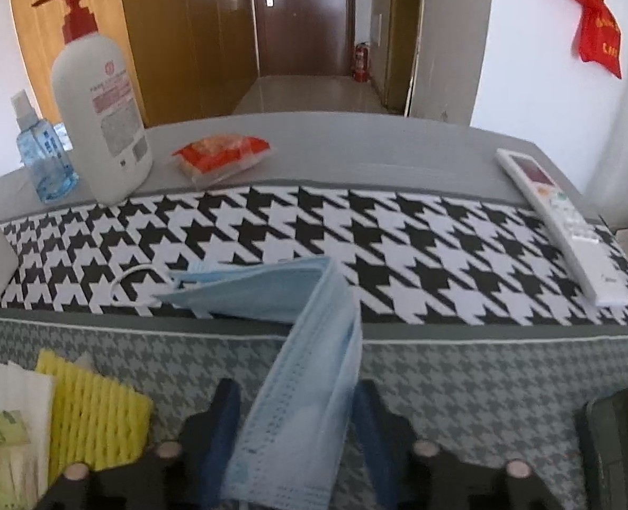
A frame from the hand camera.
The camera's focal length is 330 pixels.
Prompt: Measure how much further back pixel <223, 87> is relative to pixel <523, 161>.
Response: 186.4cm

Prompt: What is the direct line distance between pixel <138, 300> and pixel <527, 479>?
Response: 19.5cm

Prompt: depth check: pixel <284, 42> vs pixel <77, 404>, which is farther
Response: pixel <284, 42>

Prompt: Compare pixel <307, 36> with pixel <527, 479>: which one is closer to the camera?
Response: pixel <527, 479>

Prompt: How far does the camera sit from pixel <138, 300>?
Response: 16.7cm

